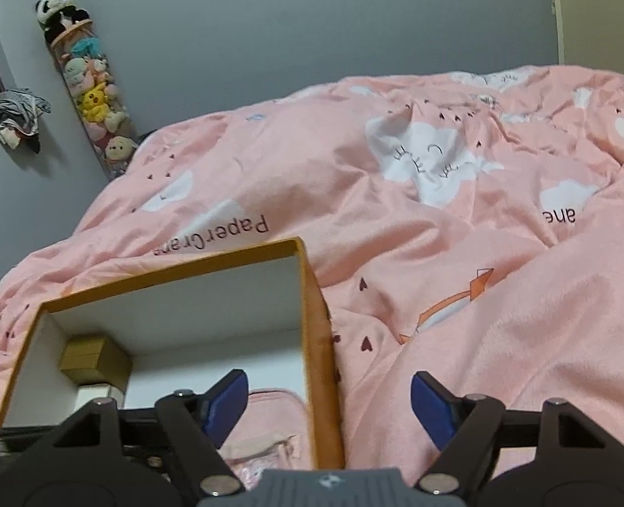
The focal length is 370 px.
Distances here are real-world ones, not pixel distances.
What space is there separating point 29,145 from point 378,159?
173.3 centimetres

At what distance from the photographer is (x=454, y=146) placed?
54.5 cm

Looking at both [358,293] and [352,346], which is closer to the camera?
[352,346]

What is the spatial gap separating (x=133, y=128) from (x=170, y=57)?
1.565ft

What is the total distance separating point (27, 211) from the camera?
4.479 feet

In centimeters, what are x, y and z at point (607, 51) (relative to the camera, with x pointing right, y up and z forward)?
(154.0, 115.3, 129.4)

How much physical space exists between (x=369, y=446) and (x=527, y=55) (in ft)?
6.89

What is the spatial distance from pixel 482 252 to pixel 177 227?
1.363ft

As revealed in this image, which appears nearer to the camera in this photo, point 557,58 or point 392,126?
point 392,126

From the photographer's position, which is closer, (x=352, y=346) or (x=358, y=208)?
(x=352, y=346)

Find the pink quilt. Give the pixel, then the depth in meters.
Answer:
(486,253), 0.335 meters

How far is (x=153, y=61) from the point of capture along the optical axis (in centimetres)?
171.6

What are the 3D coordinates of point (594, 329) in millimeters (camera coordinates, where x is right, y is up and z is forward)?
(148, -36, 151)

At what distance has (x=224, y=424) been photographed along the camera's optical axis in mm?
101

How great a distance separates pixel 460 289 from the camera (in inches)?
12.06

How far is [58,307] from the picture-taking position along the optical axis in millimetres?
330

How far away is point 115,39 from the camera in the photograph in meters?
1.60

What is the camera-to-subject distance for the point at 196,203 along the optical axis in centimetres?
53.2
